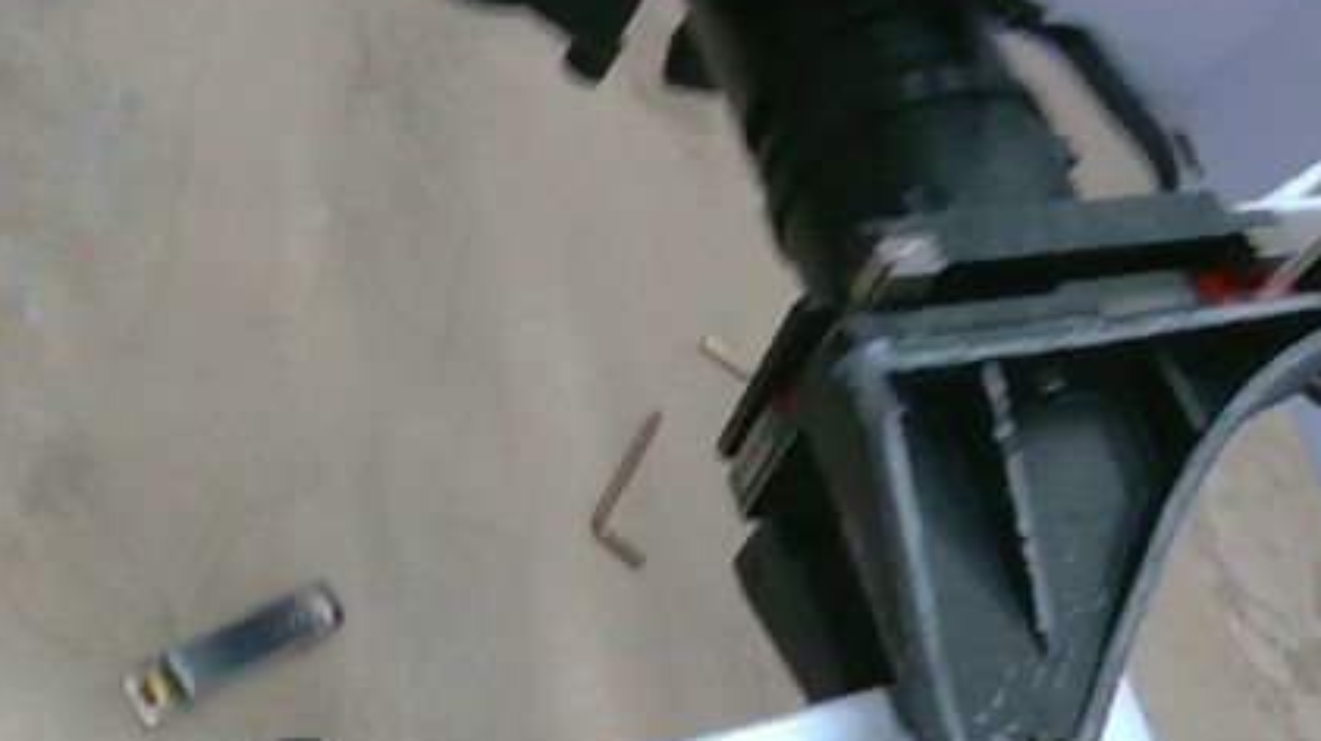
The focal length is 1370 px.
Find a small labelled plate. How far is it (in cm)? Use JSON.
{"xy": [287, 623], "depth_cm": 36.0}
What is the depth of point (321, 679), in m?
0.369
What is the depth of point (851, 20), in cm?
25.8
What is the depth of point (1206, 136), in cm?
88.9
